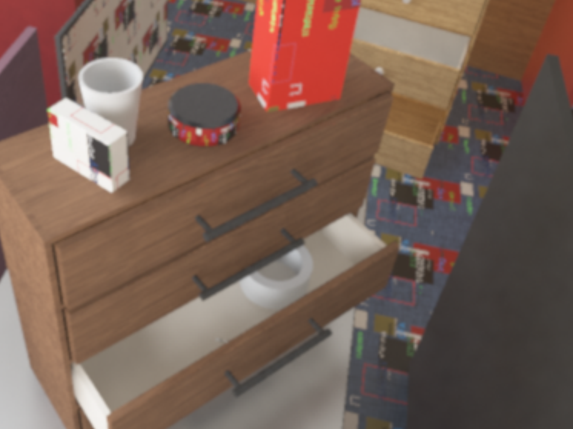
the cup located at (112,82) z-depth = 76 cm
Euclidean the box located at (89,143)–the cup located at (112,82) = 10 cm
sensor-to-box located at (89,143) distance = 69 cm
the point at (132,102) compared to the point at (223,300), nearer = The point at (132,102)
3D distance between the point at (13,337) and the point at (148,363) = 28 cm
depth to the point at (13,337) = 109 cm
